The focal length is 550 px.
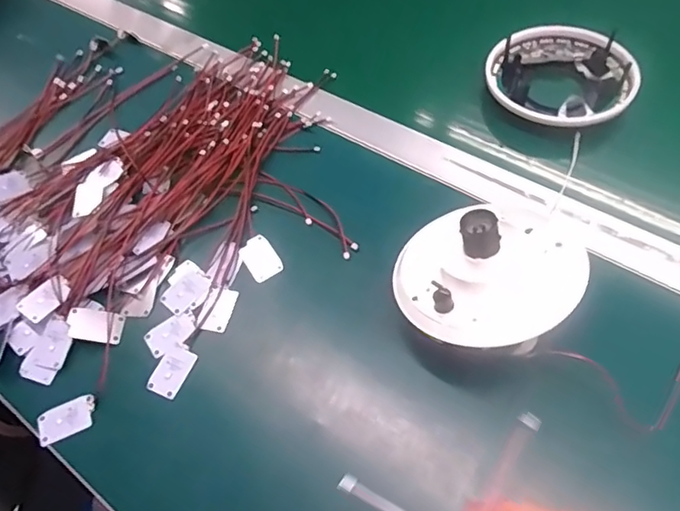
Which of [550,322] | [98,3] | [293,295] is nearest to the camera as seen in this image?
[550,322]

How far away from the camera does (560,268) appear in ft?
1.186

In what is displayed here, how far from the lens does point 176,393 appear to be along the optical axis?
15.66 inches

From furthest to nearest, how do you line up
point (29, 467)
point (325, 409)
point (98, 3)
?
point (98, 3), point (29, 467), point (325, 409)

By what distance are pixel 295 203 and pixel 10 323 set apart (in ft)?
0.801

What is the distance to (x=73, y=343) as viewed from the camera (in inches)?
16.58

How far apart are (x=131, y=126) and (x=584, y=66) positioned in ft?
1.477

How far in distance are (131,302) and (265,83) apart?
0.847 ft

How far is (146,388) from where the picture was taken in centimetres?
39.9

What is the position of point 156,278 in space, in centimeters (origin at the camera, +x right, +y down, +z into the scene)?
(-14.9, 1.8, 44.7)

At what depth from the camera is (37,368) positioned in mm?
407

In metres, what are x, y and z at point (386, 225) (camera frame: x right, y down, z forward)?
(0.039, -0.025, 0.451)

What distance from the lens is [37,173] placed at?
0.521 m

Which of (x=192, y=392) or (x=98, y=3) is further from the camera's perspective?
(x=98, y=3)

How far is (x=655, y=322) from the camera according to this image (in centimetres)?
38.5

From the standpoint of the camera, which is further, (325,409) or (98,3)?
(98,3)

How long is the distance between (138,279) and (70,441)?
127mm

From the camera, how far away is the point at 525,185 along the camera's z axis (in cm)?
46.8

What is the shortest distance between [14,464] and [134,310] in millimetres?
643

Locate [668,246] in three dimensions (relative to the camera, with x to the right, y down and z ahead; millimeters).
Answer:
(251, -7, 421)

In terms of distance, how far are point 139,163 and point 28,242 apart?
0.371ft

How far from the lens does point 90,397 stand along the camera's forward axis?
398mm

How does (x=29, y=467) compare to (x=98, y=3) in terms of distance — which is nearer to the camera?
(x=29, y=467)
